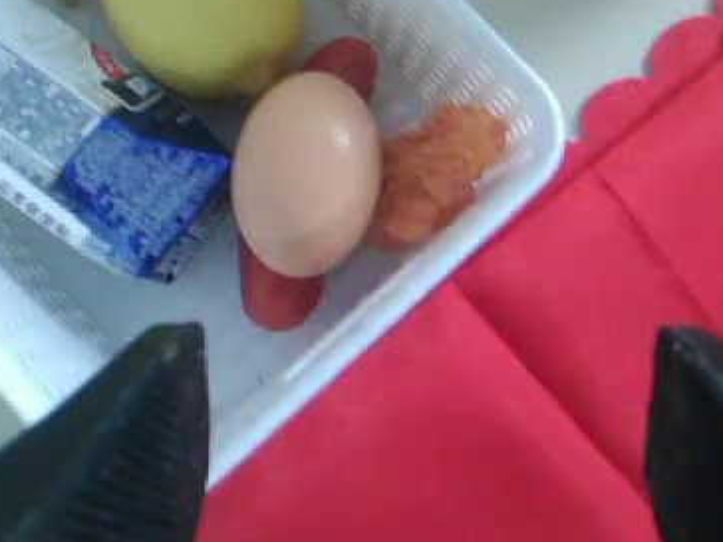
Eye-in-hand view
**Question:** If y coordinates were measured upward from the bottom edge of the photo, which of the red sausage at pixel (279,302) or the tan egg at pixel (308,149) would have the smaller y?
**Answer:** the red sausage

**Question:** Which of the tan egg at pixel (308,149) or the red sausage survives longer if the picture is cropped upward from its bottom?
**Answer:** the tan egg

